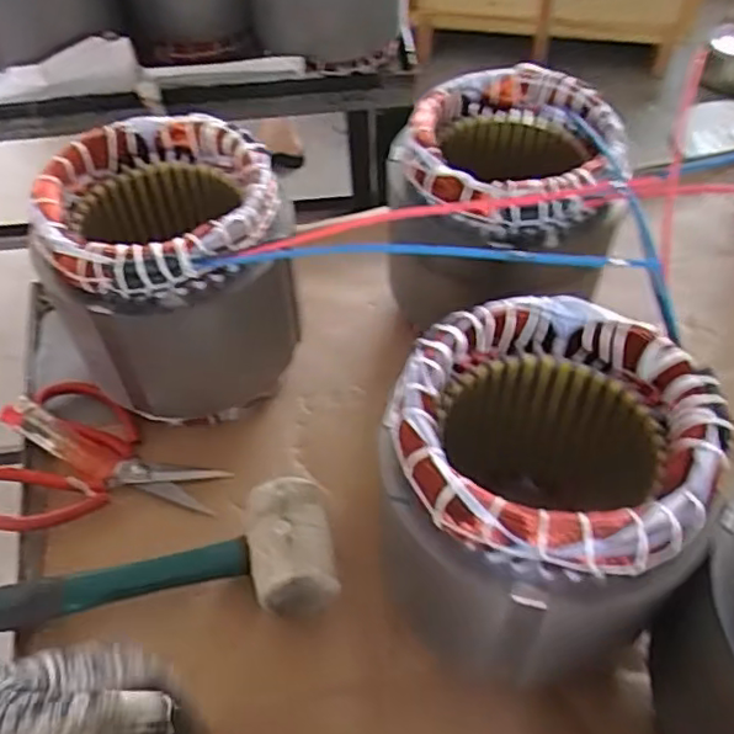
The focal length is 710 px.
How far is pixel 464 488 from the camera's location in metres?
0.292

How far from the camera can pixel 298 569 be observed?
388mm

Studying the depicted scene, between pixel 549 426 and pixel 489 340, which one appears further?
pixel 549 426

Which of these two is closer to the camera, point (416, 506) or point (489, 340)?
point (416, 506)

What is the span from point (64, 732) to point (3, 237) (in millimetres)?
1474

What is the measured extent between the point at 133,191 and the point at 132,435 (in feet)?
0.544

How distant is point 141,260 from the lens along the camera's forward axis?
38.0 cm

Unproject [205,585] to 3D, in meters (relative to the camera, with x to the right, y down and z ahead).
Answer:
(-0.096, 0.130, 0.424)

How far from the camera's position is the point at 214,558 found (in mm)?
413

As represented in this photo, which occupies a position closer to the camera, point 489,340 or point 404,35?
point 489,340

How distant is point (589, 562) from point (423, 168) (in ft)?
0.858

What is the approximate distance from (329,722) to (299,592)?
71mm

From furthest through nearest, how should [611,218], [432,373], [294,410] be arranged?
[294,410], [611,218], [432,373]

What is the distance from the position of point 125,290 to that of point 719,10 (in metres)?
2.326

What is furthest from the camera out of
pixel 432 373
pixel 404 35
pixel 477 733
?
pixel 404 35

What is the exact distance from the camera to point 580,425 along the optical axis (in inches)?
15.56

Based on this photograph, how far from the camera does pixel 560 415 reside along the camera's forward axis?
398mm

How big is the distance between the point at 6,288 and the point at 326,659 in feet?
4.694

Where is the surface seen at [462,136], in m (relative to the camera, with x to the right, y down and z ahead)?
(0.068, -0.164, 0.508)

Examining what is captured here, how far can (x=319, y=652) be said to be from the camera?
0.408 metres

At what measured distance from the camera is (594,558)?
0.916 ft

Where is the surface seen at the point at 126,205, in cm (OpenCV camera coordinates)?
(-16.0, -10.8, 47.4)

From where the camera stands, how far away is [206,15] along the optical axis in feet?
2.428
